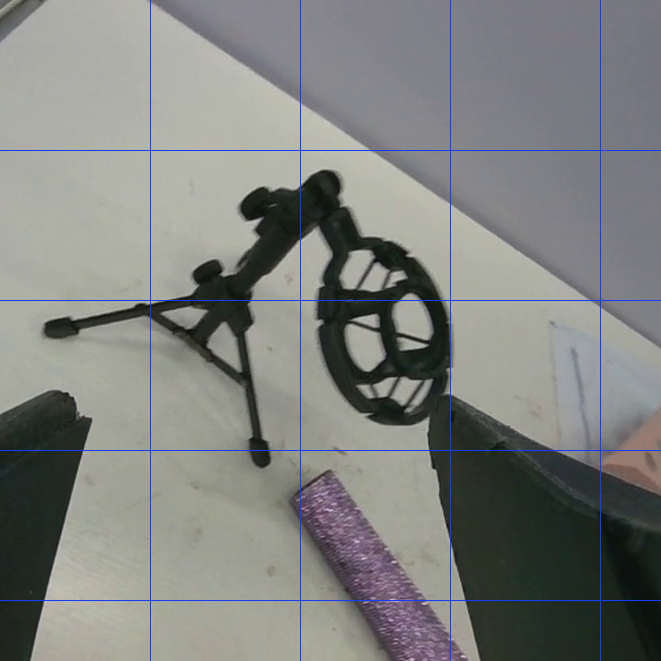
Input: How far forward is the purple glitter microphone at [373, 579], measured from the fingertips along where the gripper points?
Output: Around 4.4 cm
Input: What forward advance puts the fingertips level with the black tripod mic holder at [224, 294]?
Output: Around 17.8 cm
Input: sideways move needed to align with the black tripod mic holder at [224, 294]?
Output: Left by 2.7 cm
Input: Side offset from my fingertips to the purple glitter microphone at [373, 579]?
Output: Right by 7.2 cm
